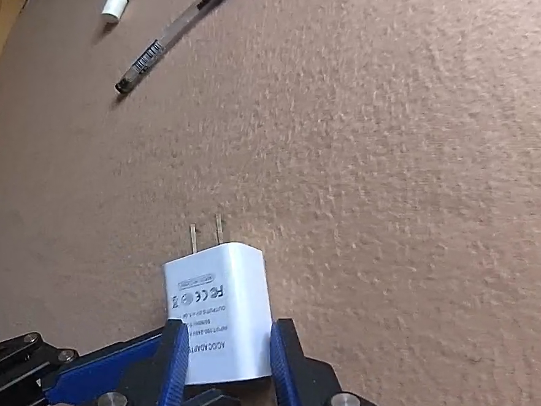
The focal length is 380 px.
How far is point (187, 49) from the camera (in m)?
0.190
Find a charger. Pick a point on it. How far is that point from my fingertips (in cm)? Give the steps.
Where the fingertips would meet: at (230, 337), depth ≈ 12.9 cm
Charger: at (217, 287), depth ≈ 12.6 cm
Forward = object depth − fingertip depth = 12.6 − 12.9 = -0.3 cm
Right of the fingertips ≈ -0.4 cm
Down from the fingertips ≈ -1.8 cm
Total distance = √(forward² + right² + down²) = √((-0.3)² + (-0.4)² + (-1.8)²) = 1.9 cm
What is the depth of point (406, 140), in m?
0.117
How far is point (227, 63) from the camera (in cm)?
17.1
